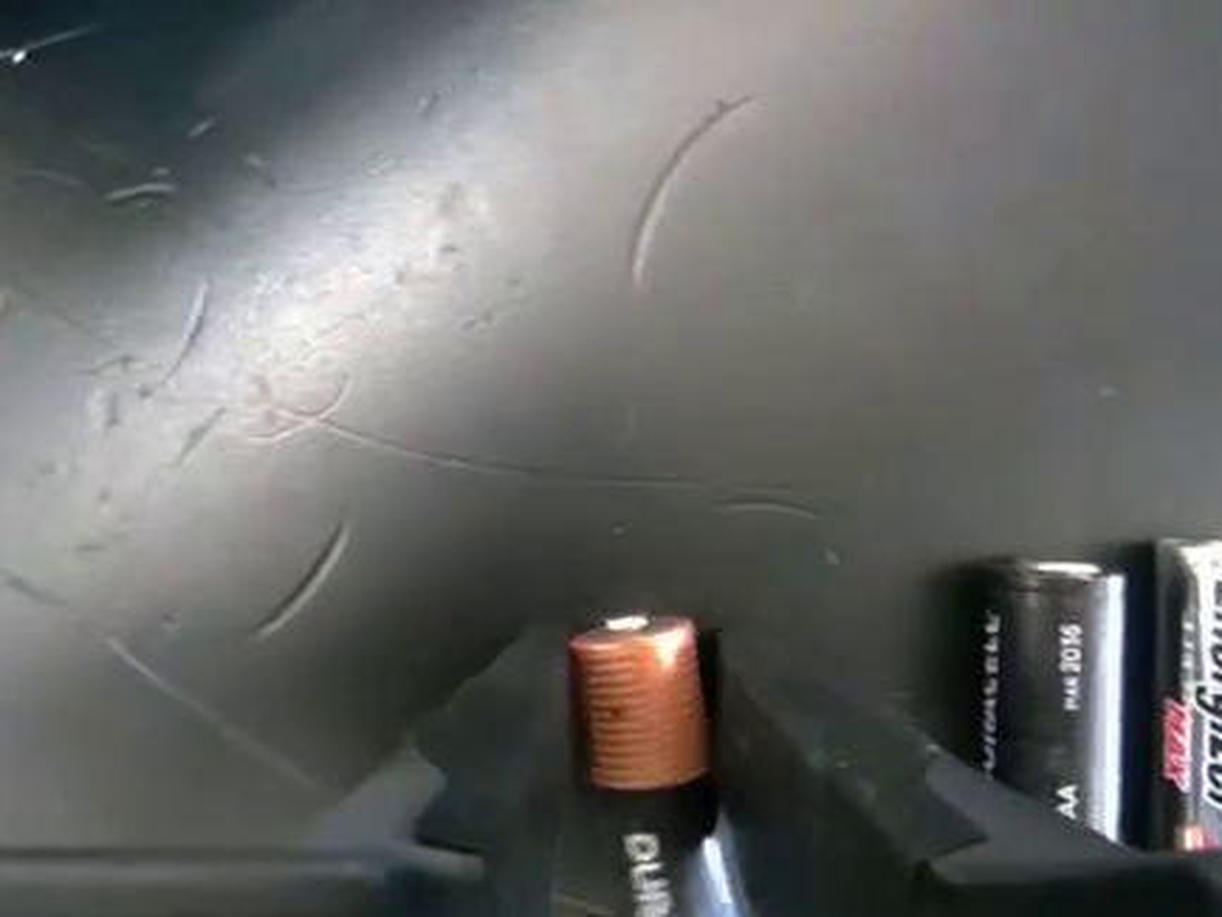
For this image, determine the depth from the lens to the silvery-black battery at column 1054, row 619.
I'd estimate 3.8 inches.
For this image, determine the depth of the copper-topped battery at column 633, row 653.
I'd estimate 3.7 inches.
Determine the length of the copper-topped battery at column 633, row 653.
My estimate is 0.7 inches.
